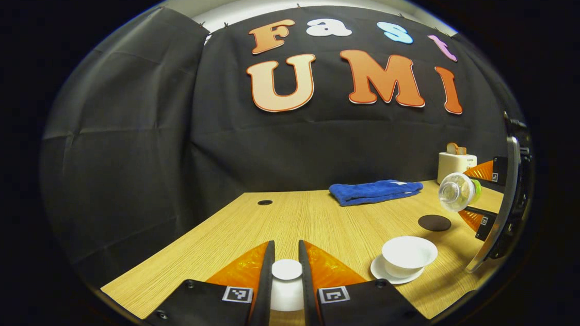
1. Can you measure point (267,224) to point (330,188)?
1. 19 cm 2. 34 cm
2
2. Work out how far point (232,86) is from the camera's viewpoint.
1. 68 cm 2. 32 cm 3. 47 cm
1
3. How far does the camera sit from point (294,149)?
1. 176 cm 2. 111 cm 3. 70 cm 4. 280 cm
3
